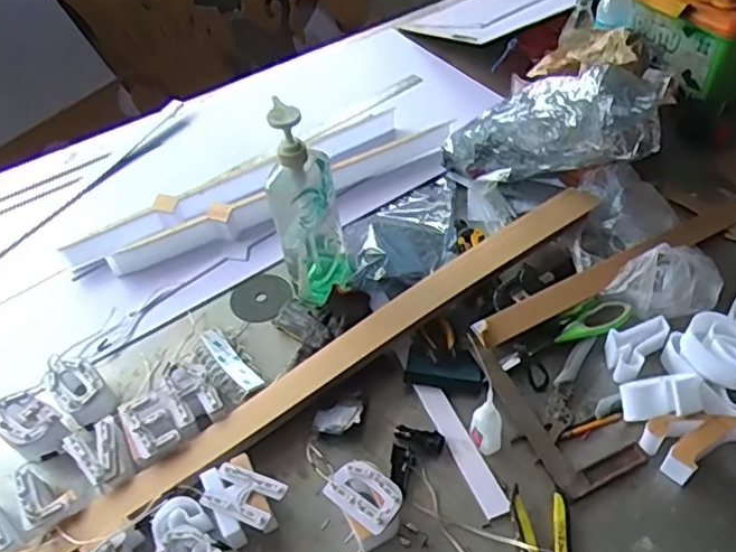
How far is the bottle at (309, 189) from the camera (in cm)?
81.4
